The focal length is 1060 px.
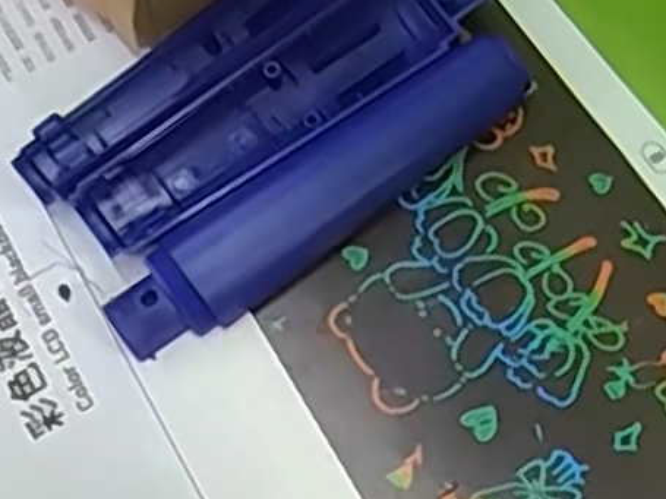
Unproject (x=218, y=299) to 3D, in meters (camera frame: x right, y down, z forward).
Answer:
(-0.039, 0.017, 0.371)

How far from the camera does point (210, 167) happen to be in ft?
1.292

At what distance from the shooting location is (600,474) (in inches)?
13.43

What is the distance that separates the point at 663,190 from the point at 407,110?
0.097 m

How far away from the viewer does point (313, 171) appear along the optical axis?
376mm

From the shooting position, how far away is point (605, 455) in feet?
1.127

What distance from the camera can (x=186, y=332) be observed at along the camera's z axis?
0.370 m

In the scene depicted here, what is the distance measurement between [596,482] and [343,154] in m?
0.142

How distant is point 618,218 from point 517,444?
89 millimetres

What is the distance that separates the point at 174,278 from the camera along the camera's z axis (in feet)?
1.214

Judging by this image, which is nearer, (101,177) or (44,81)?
(101,177)

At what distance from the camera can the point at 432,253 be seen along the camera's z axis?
0.376m

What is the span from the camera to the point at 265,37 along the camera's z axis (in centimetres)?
39.4

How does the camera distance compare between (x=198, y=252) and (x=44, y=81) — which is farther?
(x=44, y=81)

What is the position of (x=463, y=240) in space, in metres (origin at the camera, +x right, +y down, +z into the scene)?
(0.046, -0.003, 0.376)

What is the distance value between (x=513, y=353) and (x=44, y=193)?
17.4 cm

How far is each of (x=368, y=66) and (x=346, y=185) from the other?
0.050 meters

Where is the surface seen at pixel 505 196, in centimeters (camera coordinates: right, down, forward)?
(6.2, -1.9, 37.9)

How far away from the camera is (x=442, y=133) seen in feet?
1.256

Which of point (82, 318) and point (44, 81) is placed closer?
point (82, 318)

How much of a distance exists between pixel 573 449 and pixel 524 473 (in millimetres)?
18
